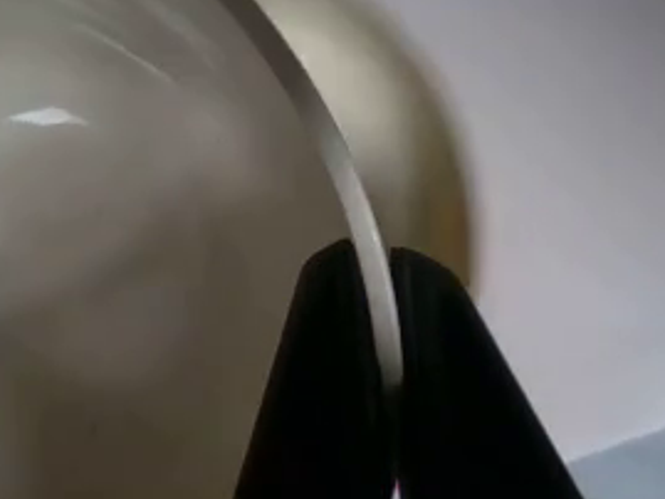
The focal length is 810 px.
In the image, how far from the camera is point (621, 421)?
20.1 centimetres

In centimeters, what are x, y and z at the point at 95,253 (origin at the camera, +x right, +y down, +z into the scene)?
(-5.3, 0.1, 18.2)

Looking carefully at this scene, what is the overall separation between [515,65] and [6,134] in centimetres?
12.5

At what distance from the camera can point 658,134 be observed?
0.20 m

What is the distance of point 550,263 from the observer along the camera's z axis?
8.14 inches

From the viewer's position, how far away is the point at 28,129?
0.18 meters

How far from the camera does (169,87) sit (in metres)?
0.17

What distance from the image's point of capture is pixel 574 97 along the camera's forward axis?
20.9 centimetres

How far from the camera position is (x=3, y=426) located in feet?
0.60

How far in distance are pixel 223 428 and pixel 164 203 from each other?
0.165 ft

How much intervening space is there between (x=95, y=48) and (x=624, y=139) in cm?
12.7

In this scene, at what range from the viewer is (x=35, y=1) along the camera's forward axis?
16.0 cm

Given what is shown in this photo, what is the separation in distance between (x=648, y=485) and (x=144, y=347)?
515 millimetres

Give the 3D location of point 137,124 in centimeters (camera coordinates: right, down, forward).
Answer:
(-4.2, -2.6, 17.5)

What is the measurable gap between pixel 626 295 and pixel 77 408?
134 mm

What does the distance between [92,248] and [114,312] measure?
15 millimetres

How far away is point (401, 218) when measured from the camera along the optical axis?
21.5 centimetres

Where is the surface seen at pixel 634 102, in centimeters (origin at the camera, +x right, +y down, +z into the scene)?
(7.5, -3.6, 20.6)
